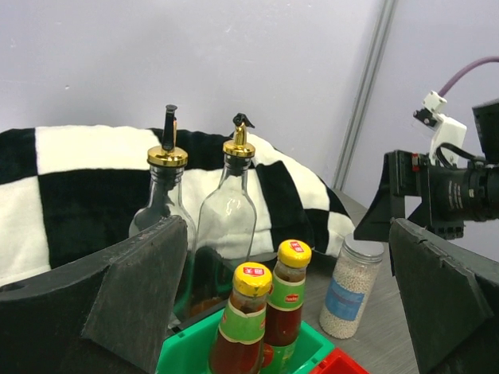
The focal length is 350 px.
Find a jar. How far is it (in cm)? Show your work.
Pixel: (360, 254)
Edge pixels: (331, 281), (369, 294)
Span in the image = sqrt((369 - 331)^2 + (294 - 281)^2) = 40 px
True span ≈ 5.4 cm
Depth = focal length * true span / span in the image = 350 * 5.4 / 40 = 47.3 cm
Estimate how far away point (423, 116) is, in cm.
39.8
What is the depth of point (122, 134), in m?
0.500
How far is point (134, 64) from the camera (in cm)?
62.7
